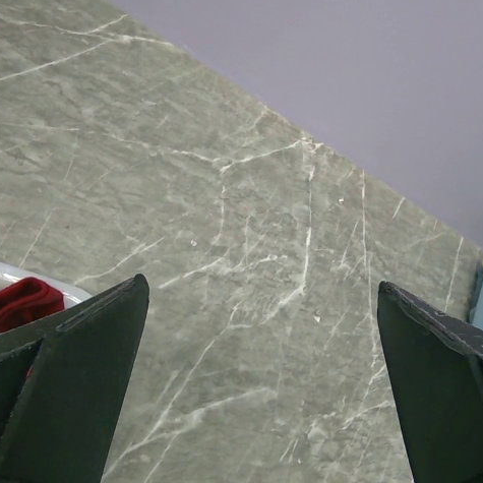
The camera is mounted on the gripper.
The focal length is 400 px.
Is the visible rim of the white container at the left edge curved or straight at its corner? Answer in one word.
Curved
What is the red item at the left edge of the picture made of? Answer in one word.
Fabric
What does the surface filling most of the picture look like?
It is a grey-green, marble-patterned surface with white veins.
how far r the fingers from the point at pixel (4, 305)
17.0 cm
